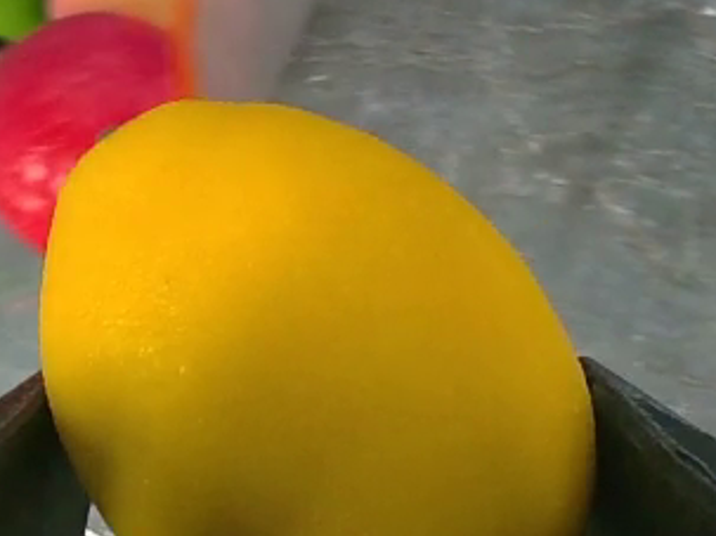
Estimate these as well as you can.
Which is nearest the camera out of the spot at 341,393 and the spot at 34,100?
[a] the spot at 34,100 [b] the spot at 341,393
b
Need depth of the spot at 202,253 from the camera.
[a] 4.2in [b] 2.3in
a
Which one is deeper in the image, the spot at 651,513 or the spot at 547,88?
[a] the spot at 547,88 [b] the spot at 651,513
a
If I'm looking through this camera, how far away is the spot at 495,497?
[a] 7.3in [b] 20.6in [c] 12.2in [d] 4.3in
d
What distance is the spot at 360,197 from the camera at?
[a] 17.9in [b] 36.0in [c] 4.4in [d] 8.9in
c
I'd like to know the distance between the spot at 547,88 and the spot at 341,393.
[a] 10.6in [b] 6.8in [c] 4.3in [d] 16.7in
a
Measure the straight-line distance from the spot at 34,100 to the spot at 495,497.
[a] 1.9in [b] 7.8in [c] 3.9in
b
